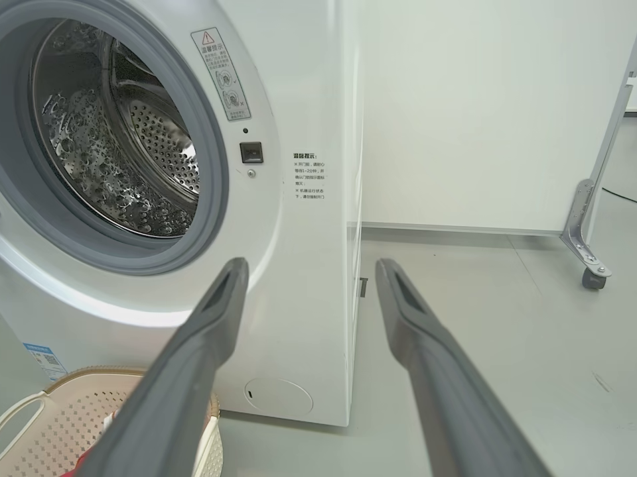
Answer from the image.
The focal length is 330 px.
Q: Straight-line distance, the spot at 36,208 to the spot at 278,426? Measure in mm.
A: 484 mm
Q: how far away is the spot at 162,178 from the camera in this shot
Measure in mm.
A: 730 mm
Q: Can you tell if the spot at 58,173 is closer to the camera than the spot at 547,183? (Y/N)
A: Y
Q: How far does the camera sit from the spot at 570,67? Measure in mm.
A: 703 mm
Q: From the camera's point of view, is the spot at 278,426 or the spot at 152,283 farther away?
A: the spot at 278,426
Q: Under 200 mm from the camera, the spot at 36,208? (Y/N)
A: N
Q: The spot at 547,183 is how far from the spot at 162,178? Measure in mm.
A: 953 mm
